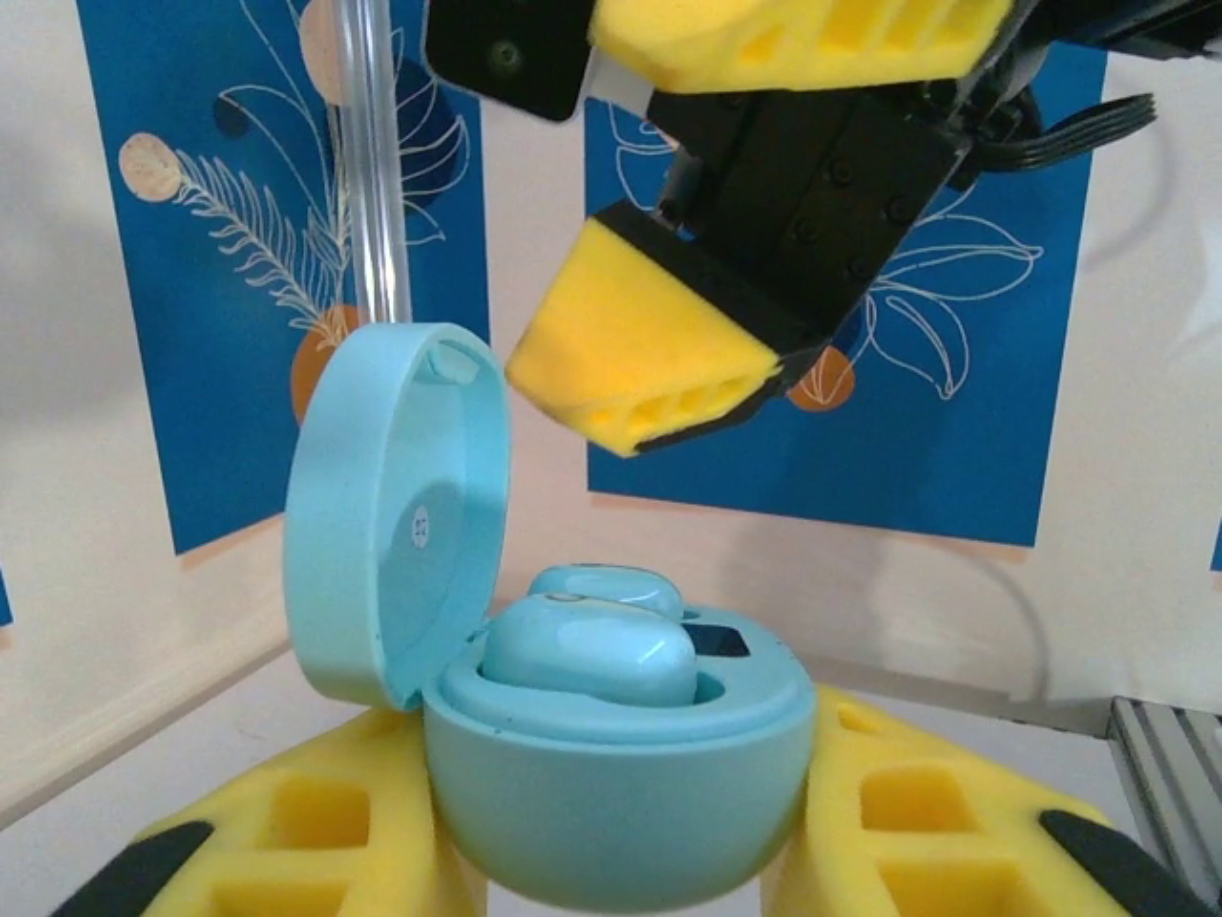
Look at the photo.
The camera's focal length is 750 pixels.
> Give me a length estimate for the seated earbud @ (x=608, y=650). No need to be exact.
2 cm.
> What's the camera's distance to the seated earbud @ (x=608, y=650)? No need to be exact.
I'd estimate 7 cm.
